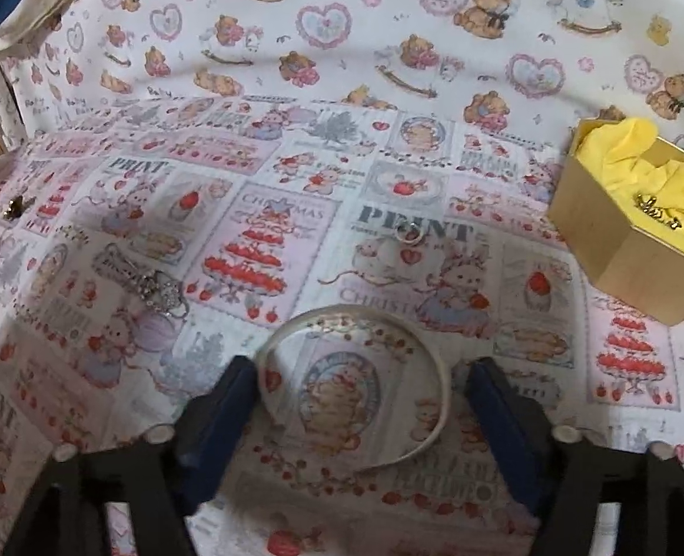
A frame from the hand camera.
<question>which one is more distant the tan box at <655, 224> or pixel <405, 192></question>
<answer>pixel <405, 192></answer>
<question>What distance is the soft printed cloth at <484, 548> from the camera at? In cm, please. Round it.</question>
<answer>8 centimeters</answer>
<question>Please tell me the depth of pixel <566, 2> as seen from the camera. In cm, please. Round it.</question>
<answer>12 centimeters</answer>
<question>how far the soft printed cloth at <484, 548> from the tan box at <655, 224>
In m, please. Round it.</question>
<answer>0.14 meters</answer>
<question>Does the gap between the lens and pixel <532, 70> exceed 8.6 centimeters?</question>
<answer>yep</answer>
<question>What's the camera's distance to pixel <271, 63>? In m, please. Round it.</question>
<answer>0.22 meters</answer>
